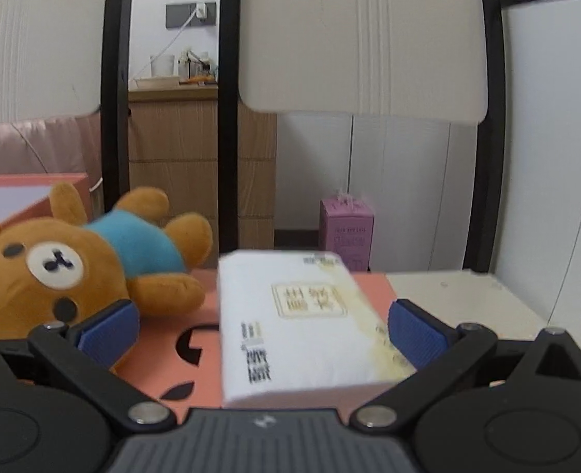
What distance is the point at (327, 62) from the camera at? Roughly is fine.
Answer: 38 centimetres
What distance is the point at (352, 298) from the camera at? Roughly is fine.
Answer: 21 centimetres
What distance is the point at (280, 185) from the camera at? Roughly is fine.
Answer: 135 centimetres
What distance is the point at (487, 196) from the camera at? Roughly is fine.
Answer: 43 centimetres
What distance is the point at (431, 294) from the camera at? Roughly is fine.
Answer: 41 centimetres
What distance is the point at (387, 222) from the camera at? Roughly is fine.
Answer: 97 centimetres
